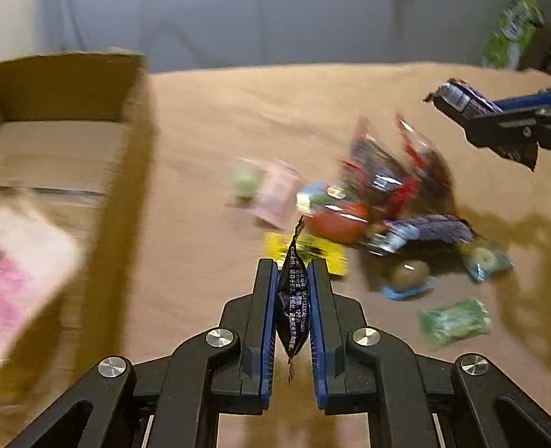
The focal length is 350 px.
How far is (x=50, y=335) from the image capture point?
135 millimetres

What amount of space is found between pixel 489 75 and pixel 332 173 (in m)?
0.329

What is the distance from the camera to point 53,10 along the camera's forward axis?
0.462 m

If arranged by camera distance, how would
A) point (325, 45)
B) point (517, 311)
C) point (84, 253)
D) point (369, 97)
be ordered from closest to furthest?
point (84, 253)
point (517, 311)
point (369, 97)
point (325, 45)

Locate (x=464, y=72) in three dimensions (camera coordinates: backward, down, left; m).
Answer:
(-0.378, -0.192, -0.246)

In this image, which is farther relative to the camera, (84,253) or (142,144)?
(142,144)

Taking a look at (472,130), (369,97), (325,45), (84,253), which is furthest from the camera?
(325,45)

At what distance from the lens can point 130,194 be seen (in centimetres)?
19.0

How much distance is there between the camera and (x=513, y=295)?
0.207 m

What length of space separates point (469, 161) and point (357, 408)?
28.2 cm

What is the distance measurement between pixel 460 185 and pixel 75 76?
0.320 meters

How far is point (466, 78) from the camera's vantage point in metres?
0.369

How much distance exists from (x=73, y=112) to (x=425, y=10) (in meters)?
0.843

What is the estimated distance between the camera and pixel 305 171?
250 mm

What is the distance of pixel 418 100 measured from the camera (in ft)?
1.061

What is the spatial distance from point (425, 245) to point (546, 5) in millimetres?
1198

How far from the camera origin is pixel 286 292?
0.115 meters

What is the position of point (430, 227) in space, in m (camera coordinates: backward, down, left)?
(-0.193, 0.004, -0.091)

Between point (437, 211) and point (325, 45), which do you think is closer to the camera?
point (437, 211)

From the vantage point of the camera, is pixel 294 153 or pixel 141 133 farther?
pixel 294 153

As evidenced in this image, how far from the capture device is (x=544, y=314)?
19.7cm

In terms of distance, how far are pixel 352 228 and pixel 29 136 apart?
0.857 feet

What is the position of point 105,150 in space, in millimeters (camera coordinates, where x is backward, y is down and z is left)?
(-236, -51, 127)
